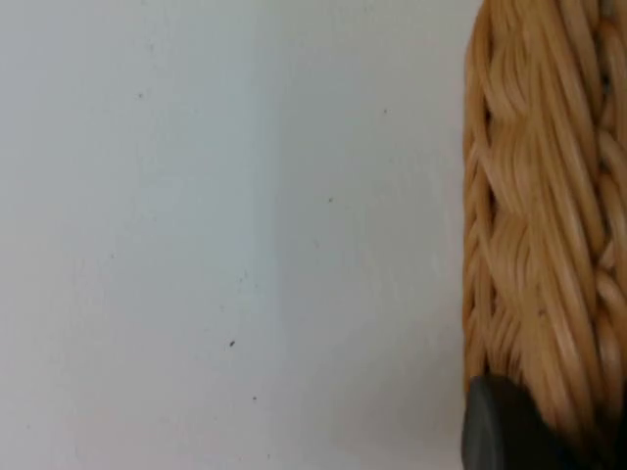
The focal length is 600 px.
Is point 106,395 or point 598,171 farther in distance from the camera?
point 106,395

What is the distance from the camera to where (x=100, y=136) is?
130 millimetres

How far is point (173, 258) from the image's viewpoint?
0.135 m

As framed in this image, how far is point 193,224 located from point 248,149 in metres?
0.021

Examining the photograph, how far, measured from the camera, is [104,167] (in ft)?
0.429

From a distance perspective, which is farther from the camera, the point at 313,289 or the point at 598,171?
the point at 313,289

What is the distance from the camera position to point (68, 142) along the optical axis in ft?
0.422

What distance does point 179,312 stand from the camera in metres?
0.136

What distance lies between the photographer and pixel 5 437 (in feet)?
0.423

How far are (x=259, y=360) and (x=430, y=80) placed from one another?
7.7 cm

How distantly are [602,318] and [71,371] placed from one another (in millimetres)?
106

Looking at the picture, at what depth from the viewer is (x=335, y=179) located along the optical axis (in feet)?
0.461

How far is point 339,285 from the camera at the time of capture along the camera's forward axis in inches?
5.63

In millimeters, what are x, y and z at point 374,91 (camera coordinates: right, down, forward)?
(13, -36, 140)

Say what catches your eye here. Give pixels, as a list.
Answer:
- basket (544, 226)

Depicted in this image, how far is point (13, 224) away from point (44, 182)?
1.1cm

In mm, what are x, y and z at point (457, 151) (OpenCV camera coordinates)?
(34, -23, 145)

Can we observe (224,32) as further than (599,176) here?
Yes
